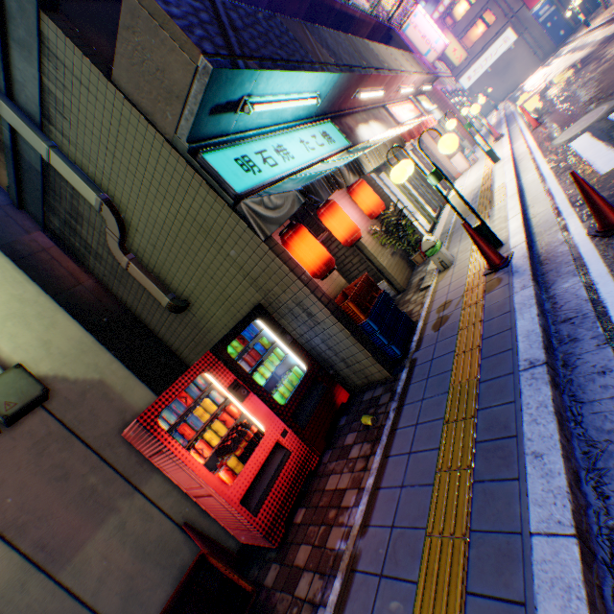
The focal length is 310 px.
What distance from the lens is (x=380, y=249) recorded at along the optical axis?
7.35 metres

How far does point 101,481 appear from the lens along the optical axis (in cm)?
345

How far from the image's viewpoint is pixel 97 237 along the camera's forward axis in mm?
5992

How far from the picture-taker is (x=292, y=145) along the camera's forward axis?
18.3ft

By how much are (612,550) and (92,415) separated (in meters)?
4.66

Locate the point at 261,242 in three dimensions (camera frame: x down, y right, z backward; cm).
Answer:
(-88, -62, -420)

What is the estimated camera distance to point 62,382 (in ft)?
12.0

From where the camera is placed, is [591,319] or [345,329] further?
[345,329]

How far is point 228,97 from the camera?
3.86m

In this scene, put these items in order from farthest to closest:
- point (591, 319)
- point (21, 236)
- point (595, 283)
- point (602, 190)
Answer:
point (21, 236) > point (602, 190) > point (595, 283) > point (591, 319)

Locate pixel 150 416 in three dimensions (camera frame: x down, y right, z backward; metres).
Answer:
(1.14, -1.63, -3.19)

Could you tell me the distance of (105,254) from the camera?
6211 millimetres

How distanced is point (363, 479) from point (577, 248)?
3853 mm

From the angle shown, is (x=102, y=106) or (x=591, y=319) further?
(x=102, y=106)

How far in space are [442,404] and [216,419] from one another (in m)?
2.57

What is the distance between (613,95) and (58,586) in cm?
1337

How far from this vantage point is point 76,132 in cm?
468

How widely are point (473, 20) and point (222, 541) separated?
50315mm

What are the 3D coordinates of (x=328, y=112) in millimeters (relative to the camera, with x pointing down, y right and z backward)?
(-4534, 504, -7164)

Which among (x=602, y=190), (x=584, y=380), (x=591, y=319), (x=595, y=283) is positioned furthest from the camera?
(x=602, y=190)

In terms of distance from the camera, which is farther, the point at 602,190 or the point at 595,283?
the point at 602,190

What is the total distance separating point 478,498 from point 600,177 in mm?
5546

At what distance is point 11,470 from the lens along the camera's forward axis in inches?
122
